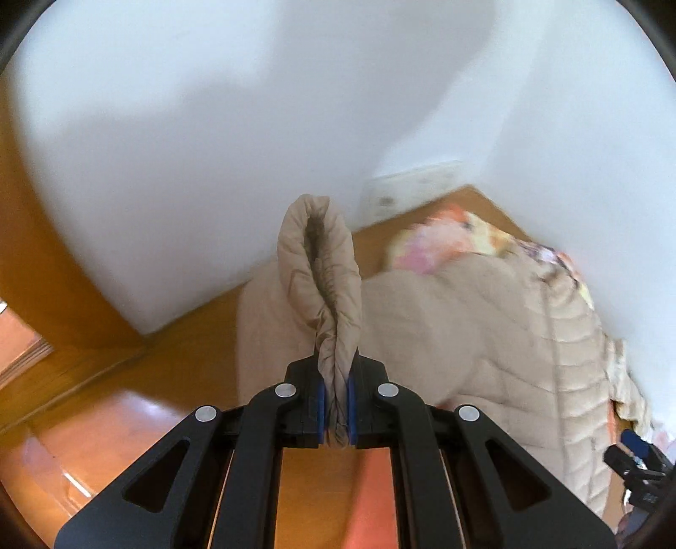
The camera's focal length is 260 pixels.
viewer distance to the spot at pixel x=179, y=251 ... 21.2 centimeters.
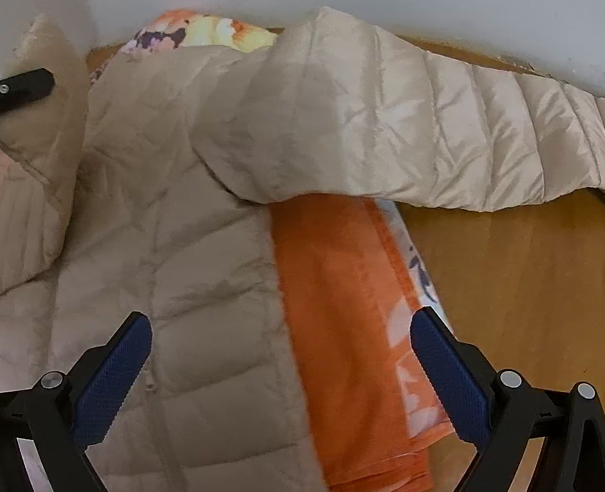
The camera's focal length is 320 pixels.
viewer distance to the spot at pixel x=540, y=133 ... 18.8 centimeters.
